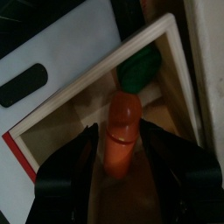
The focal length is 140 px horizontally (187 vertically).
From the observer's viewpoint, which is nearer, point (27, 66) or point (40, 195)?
point (40, 195)

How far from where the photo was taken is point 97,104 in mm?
184

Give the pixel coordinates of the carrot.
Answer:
(121, 131)

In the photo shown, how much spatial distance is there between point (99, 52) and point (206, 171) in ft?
0.464

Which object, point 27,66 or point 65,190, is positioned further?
point 27,66

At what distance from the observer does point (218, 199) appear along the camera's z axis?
0.067 metres

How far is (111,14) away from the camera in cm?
16.0

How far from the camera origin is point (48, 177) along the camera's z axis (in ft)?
0.233

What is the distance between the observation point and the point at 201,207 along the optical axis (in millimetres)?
65

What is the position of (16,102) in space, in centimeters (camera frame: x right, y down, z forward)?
(-13.2, -1.0, 18.8)

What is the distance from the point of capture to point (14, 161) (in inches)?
8.31

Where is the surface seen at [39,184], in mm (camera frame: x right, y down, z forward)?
(-37, 28, 70)

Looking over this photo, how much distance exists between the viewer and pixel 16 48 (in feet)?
0.565

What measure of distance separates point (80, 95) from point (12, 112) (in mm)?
101

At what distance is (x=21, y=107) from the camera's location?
19.0 centimetres

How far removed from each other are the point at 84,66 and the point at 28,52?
0.073m

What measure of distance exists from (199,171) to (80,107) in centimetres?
14.7
